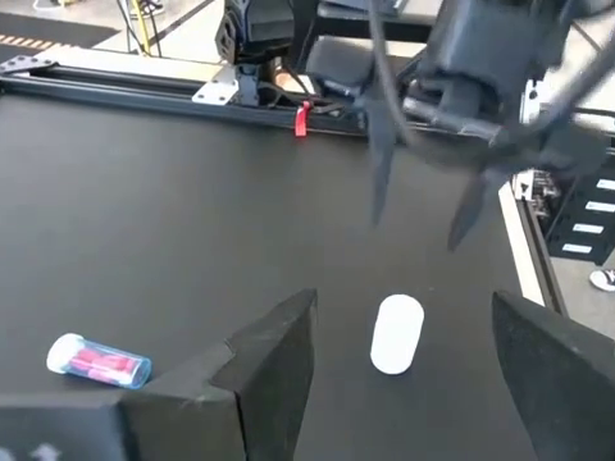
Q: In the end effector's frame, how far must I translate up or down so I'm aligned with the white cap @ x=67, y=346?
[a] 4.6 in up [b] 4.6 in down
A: [b]
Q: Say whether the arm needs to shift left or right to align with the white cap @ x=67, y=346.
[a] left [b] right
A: [a]
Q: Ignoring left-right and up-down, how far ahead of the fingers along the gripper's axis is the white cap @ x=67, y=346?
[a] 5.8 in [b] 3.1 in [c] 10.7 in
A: [a]
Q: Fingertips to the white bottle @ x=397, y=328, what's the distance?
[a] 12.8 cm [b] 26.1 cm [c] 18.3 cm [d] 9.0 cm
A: [c]
